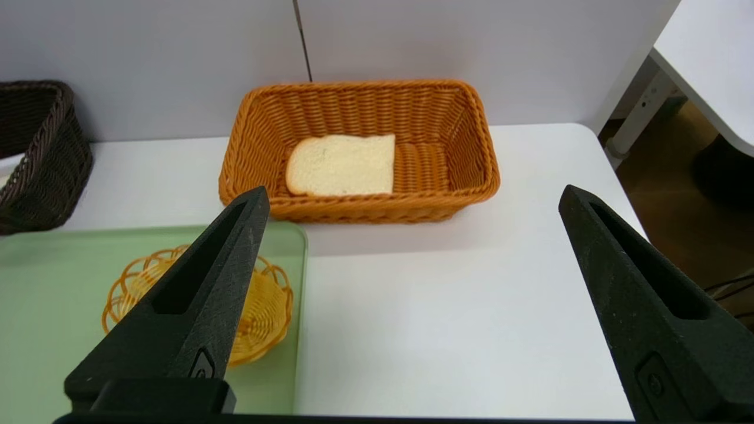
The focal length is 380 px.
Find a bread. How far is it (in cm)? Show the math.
Position in the image: (339, 164)
Edge pixels: (287, 165), (393, 164)
Apparent size = sqrt((393 - 287)^2 + (165 - 164)^2) = 106 px
Actual size ≈ 13.3 cm
Depth = focal length * actual size / apparent size = 380 * 13.3 / 106 = 47.7 cm
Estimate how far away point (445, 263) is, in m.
0.437
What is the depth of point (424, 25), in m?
0.440
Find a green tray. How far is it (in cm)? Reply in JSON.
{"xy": [61, 267], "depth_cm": 44.5}
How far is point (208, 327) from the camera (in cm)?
7.7
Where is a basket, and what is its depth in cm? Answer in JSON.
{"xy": [425, 111], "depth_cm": 50.6}
